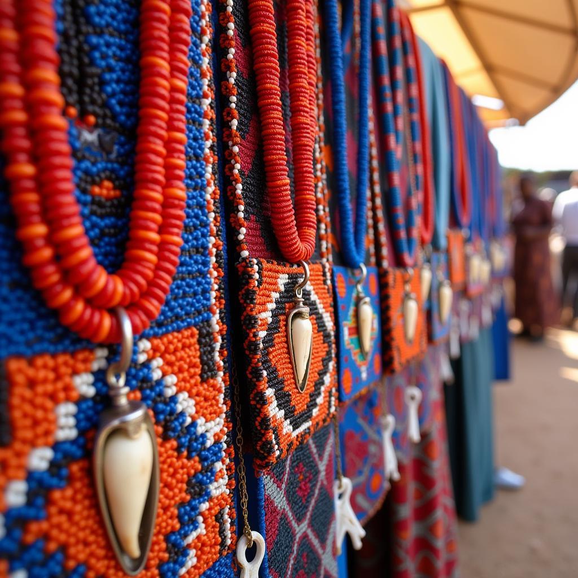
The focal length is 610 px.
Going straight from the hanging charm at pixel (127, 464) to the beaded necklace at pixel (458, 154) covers 520 mm.
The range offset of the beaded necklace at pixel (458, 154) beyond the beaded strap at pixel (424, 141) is 123 mm.
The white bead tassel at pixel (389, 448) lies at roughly 439 mm from the camera.
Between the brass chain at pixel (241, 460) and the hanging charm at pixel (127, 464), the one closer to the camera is the hanging charm.
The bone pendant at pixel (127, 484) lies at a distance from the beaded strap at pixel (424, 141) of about 393 mm.
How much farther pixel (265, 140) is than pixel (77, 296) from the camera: 76 mm.
